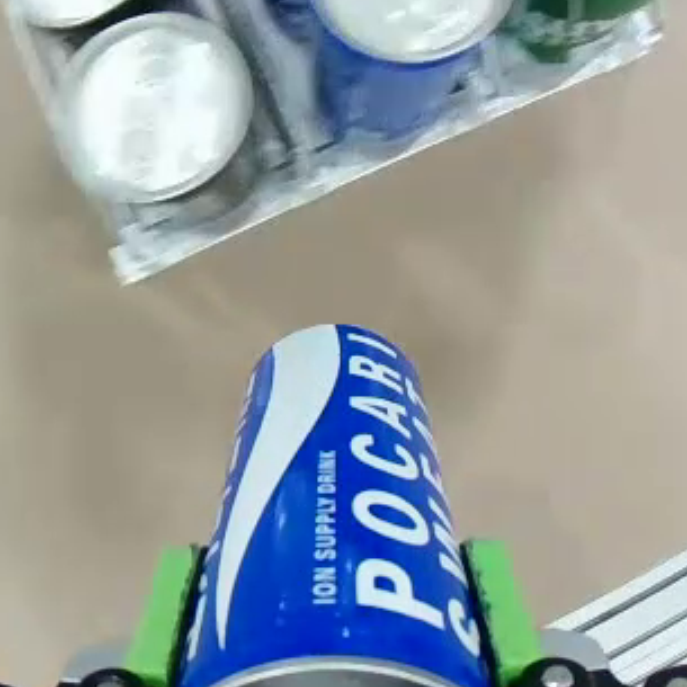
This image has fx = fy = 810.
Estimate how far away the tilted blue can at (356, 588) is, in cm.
13.3
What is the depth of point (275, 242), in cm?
34.1
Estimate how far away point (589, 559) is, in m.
0.351
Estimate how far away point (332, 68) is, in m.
0.237
